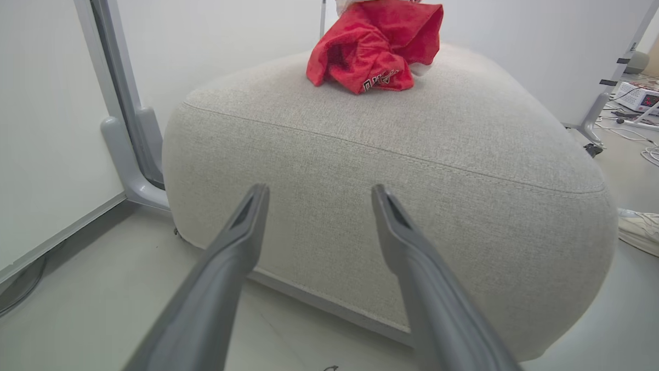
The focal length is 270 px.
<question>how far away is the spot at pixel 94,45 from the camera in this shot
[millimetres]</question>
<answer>The depth is 443 millimetres.</answer>
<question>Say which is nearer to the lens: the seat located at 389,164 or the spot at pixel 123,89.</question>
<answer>It's the seat located at 389,164.</answer>
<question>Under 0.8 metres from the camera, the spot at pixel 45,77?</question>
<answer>yes</answer>
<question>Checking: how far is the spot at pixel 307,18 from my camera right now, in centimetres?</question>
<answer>Around 114.7 centimetres.</answer>
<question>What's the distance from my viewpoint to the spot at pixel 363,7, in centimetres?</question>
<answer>About 31.6 centimetres from the camera.</answer>
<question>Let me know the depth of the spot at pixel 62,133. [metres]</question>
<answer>It's roughly 0.436 metres from the lens.</answer>
